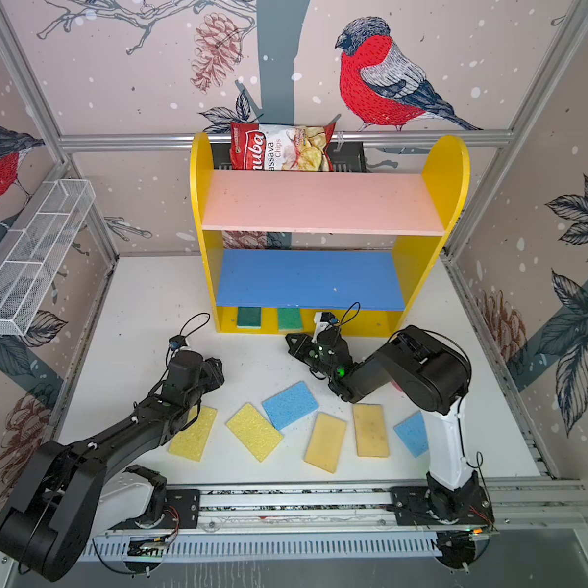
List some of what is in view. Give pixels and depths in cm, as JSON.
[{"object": "orange yellow sponge tilted", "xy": [324, 451], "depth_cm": 81.6}, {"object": "black wire basket", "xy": [343, 156], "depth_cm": 92.8}, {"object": "tan sponge upright", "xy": [370, 434], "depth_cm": 83.7}, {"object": "red cassava chips bag", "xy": [256, 146], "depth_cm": 87.6}]
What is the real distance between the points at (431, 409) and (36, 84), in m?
1.07
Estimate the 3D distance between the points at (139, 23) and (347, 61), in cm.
47.4
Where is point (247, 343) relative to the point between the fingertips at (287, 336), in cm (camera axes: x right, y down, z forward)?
-11.2, 1.9, 0.8
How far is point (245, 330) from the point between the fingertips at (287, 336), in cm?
12.3
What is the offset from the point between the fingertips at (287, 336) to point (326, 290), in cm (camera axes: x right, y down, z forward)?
10.1, -13.0, -5.2
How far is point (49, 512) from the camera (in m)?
0.41
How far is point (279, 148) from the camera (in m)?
0.88
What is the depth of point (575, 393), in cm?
78.2
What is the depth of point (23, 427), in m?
0.83
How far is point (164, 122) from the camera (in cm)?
92.7
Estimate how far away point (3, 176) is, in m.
0.78
